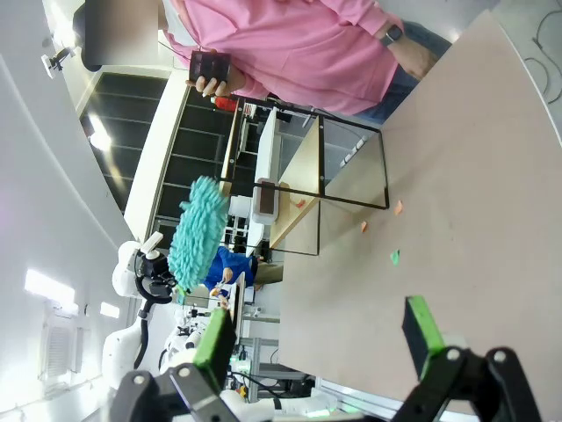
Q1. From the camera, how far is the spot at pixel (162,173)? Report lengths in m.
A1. 4.99

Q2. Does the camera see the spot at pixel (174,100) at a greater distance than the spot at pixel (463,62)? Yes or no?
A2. yes

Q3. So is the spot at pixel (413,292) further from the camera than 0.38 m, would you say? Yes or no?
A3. yes

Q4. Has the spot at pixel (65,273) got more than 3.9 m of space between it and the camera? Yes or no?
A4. no

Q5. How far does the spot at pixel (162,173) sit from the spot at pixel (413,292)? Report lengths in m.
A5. 5.03

